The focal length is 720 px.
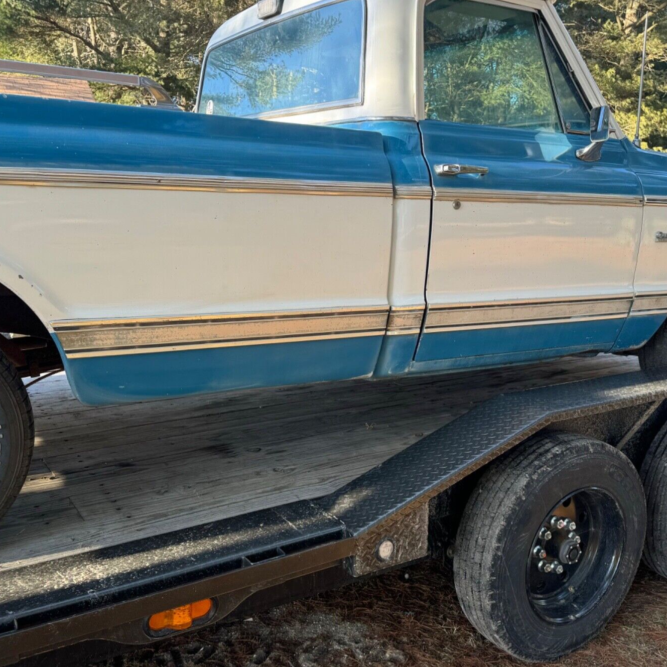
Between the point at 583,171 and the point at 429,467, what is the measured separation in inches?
59.9

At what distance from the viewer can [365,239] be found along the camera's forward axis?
240 centimetres

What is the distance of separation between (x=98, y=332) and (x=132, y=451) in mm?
844

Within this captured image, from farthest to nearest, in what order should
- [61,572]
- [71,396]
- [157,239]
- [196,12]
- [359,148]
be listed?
[196,12]
[71,396]
[359,148]
[157,239]
[61,572]

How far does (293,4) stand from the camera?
3.08 metres

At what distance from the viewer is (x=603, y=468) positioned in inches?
98.0

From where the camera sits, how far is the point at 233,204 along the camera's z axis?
6.96 feet

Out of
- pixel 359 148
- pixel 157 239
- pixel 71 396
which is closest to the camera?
pixel 157 239

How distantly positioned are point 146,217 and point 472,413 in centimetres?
134

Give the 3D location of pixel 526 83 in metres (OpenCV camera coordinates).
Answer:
(0.83, -1.07, 3.10)

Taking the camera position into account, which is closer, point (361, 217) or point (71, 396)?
point (361, 217)

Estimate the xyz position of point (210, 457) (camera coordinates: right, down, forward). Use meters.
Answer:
(-0.46, 0.46, 2.66)

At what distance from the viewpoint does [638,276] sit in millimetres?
3289

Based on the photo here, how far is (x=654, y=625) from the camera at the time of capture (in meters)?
2.78

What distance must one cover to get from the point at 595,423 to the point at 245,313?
1.39 metres

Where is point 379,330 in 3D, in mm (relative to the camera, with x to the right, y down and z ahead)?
(162, -9, 2526)

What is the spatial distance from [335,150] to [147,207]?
671 millimetres

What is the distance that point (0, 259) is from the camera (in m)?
1.82

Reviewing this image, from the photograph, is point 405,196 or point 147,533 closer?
point 147,533

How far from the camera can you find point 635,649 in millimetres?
2615

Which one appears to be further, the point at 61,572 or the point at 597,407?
the point at 597,407

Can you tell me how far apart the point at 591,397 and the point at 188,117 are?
1.69 meters

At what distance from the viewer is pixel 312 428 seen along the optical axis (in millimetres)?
3037
